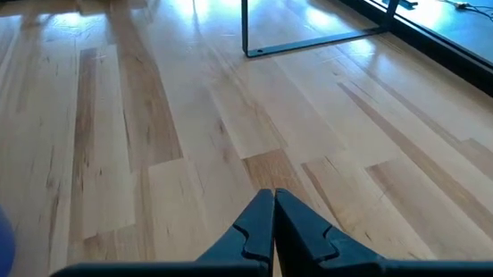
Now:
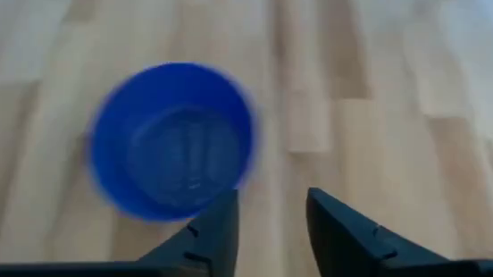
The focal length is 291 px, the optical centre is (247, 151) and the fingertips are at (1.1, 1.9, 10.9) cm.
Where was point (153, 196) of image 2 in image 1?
out of view
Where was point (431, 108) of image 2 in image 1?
[246, 152]
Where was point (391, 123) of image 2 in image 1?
[205, 175]
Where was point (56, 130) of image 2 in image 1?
out of view
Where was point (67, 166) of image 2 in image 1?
out of view
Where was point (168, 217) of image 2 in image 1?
out of view
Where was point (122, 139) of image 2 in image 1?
out of view
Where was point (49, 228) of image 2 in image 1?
out of view
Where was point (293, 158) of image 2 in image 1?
[85, 245]
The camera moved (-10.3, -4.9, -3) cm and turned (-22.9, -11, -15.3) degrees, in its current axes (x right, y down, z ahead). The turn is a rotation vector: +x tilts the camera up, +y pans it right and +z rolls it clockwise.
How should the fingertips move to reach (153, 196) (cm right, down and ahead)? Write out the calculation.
Same point in image 1: out of view, so can't triangulate
Depth by eye ≈ 22.6 cm
Right of the camera = (x - centre x) · depth / focal length = (153 - 247) · 22.6 / 291 = -7.3 cm
Down from the camera = (y - centre y) · depth / focal length = (196 - 151) · 22.6 / 291 = 3.5 cm
Offset = (right, down, depth) - fingertips = (-7.3, 3.5, 22.6) - (1.1, 1.9, 10.9) = (-8.4, 1.6, 11.7) cm
If I closed now, would that point be between the fingertips? no
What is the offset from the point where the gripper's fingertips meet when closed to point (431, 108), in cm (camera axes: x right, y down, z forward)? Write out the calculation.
Same point in image 1: (246, 152)
Lens distortion: small
With the camera's turn undone = (246, 152) rotated by (22.9, 11, 15.3) degrees = (321, 37)
Parallax in x = 321 - 431 = -110 px
Pixels from centre = 321 - 247 = 74 px
Depth = (focal length · move right - pixels from centre · move ahead) / parallax = (291 · (-10.3) - 74 · (-3)) / (-110) = (-2997.3 - (-222)) / (-110) = -2775.3 / (-110) = 25.2 cm
Right of the camera = (x - centre x) · depth / focal length = (431 - 247) · 25.2 / 291 = 15.9 cm
Down from the camera = (y - centre y) · depth / focal length = (108 - 151) · 25.2 / 291 = -3.7 cm
Offset = (right, down, depth) - fingertips = (15.9, -3.7, 25.2) - (1.1, 1.9, 10.9) = (14.8, -5.6, 14.3) cm
If I closed now, would that point be between the fingertips? no
